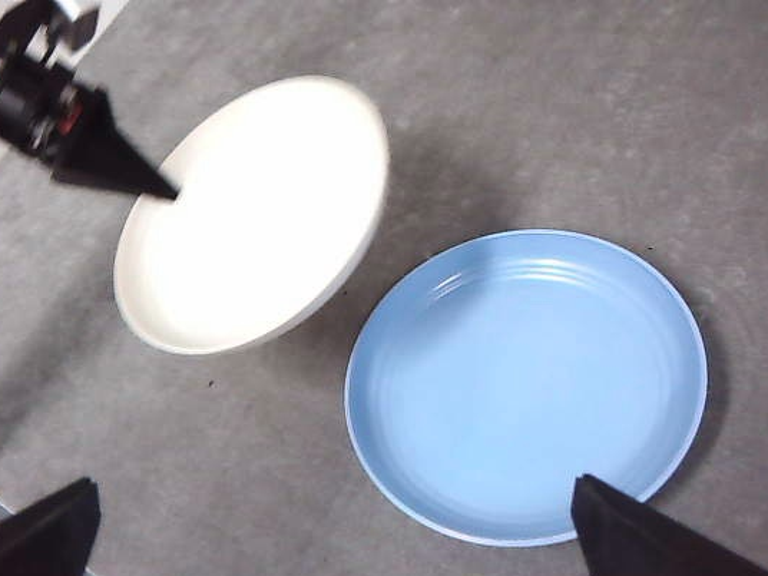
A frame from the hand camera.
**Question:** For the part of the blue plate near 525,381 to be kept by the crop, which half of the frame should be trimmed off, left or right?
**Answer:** left

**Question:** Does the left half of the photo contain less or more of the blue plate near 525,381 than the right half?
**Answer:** less

